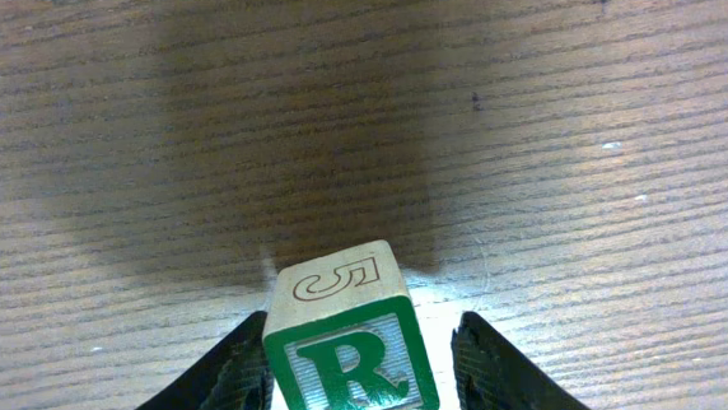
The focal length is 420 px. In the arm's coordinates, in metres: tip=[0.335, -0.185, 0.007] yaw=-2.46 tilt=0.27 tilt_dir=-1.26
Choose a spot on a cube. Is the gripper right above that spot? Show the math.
Cube: at (345, 348)
Spot straight below the gripper: (356, 336)
Error right in the picture ≈ -0.004 m
Error up in the picture ≈ 0.007 m, after correcting for the viewing angle (in raw pixels, the point is below the landing spot)
Picture right, in the arm's axes = (cos(yaw), sin(yaw)) = (cos(-2.46), sin(-2.46)) = (-0.777, -0.630)
Picture up, in the arm's axes = (-sin(yaw), cos(yaw)) = (0.630, -0.777)
Move = error right × picture right + error up × picture up = -0.004 × (-0.777, -0.630) + 0.007 × (0.630, -0.777) = (0.008, -0.003) m
Goal = tip + move = (0.335, -0.185) + (0.008, -0.003) = (0.343, -0.188) m
Length of the move = √(0.008² + (-0.003)²) = 0.009 m
Lined up (within 0.02 m)? 0.009 < 0.02, so yes
